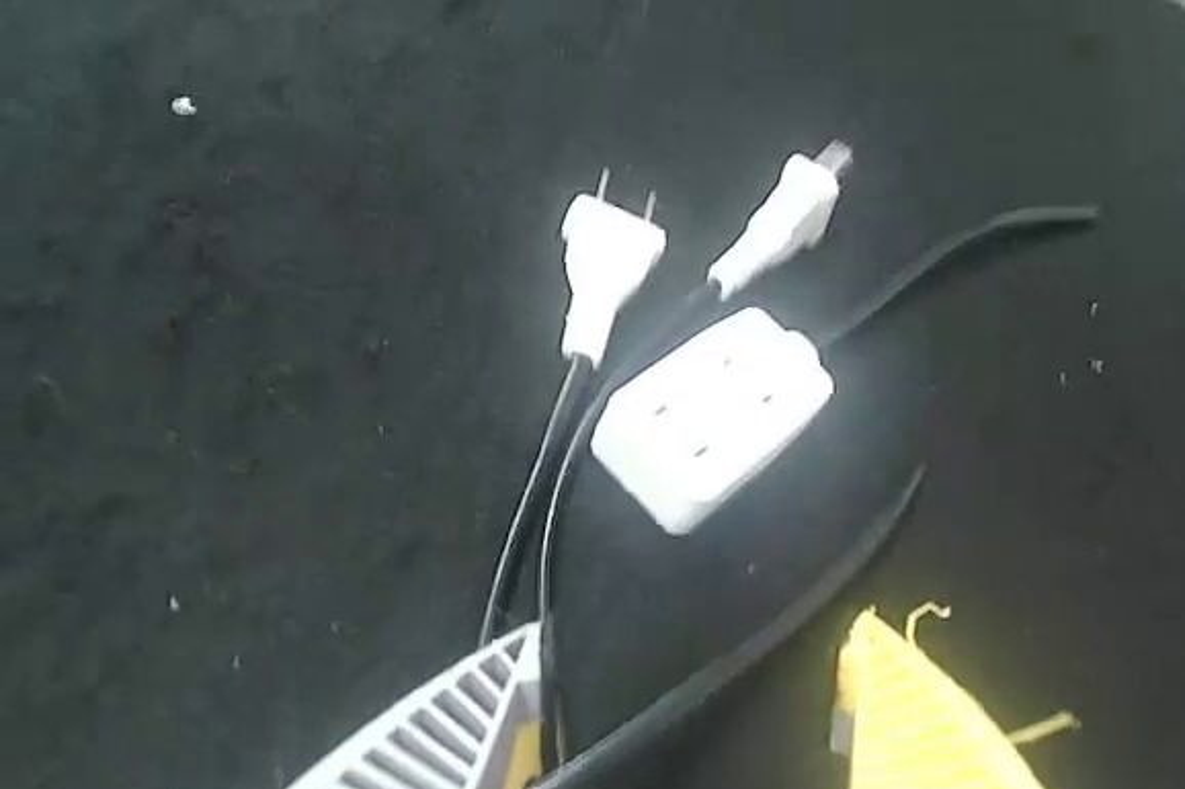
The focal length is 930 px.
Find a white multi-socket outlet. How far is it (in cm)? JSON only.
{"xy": [693, 425], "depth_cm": 18.7}
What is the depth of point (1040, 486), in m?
0.227
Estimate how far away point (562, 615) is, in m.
0.184
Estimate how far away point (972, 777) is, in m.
0.093
